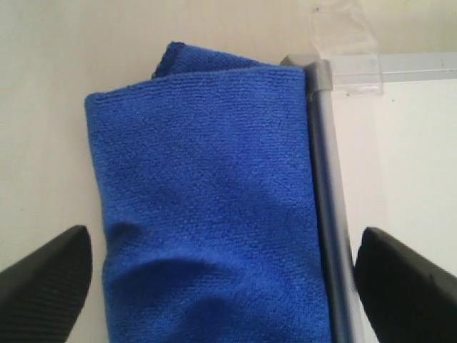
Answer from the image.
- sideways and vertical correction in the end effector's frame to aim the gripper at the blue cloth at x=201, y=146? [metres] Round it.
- 0.01 m left, 0.04 m up.
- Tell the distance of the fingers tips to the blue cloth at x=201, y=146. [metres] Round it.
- 0.04 m.
